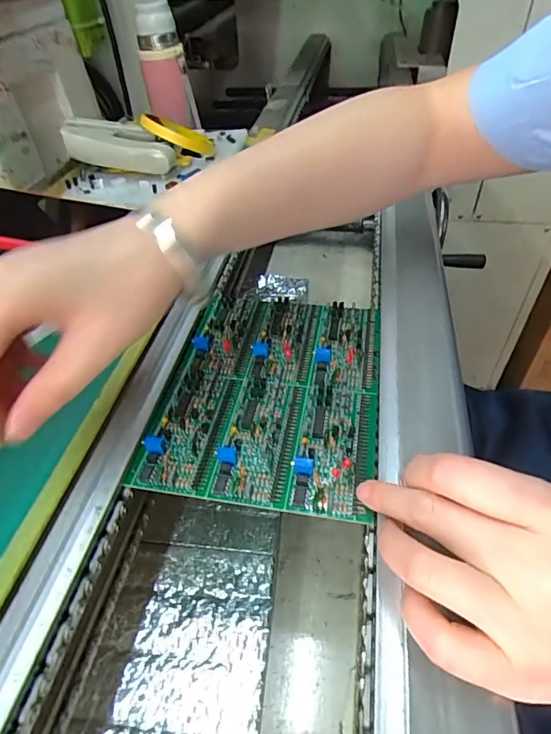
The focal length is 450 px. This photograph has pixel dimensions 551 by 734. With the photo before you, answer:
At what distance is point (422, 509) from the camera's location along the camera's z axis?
0.176 meters

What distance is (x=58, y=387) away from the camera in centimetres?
19.3

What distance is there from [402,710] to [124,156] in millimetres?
483

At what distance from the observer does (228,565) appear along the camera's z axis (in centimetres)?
29.8

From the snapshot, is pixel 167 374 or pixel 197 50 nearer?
pixel 167 374

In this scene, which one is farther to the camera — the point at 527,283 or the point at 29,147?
the point at 527,283

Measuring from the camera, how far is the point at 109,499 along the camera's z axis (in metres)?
0.224

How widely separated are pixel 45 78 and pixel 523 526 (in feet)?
2.310

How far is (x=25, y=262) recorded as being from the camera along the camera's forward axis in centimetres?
17.9

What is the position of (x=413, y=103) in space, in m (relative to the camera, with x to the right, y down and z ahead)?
(0.084, -0.161, 0.276)

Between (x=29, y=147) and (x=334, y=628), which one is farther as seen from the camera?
(x=29, y=147)

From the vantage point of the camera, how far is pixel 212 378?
0.285 m

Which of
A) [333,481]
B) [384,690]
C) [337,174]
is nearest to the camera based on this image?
[384,690]

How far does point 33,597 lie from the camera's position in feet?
0.618

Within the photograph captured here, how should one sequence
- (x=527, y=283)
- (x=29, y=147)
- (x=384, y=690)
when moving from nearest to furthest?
(x=384, y=690) < (x=29, y=147) < (x=527, y=283)

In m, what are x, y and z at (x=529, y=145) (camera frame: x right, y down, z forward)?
(0.143, -0.125, 0.254)

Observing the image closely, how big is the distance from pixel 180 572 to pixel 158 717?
7.6 cm

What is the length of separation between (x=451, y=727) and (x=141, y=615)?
7.59 inches

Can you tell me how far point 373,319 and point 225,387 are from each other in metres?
0.119

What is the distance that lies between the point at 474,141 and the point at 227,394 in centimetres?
22.2

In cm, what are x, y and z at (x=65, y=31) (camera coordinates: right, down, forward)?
(-26.9, -42.9, 57.7)

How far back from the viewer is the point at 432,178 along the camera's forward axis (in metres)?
0.300

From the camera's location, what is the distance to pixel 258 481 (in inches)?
9.20
